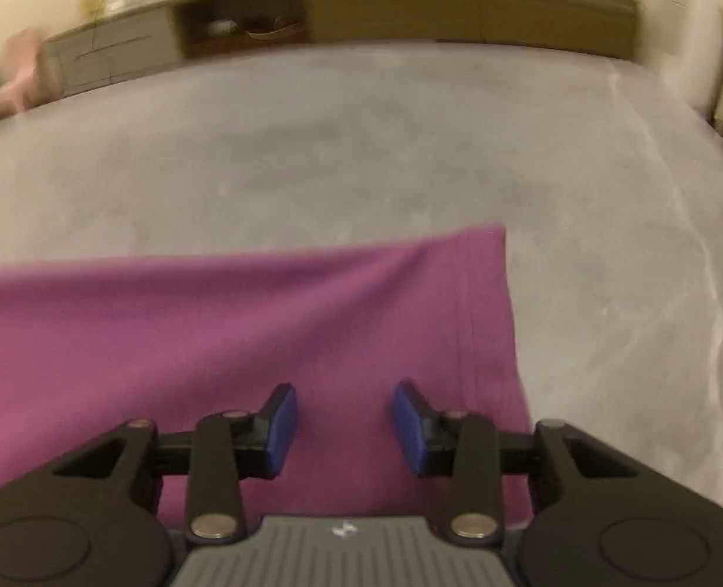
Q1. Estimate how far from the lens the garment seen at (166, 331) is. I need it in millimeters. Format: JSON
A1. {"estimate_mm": 164}

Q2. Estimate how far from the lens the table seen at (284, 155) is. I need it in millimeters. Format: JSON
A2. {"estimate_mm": 312}

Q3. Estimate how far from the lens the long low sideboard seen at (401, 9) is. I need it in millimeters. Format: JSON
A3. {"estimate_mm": 1220}

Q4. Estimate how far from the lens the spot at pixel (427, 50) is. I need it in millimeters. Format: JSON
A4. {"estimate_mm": 456}

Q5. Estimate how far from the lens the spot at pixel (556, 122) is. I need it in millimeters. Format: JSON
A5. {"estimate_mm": 333}

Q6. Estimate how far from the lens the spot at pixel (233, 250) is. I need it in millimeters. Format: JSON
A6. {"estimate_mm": 246}

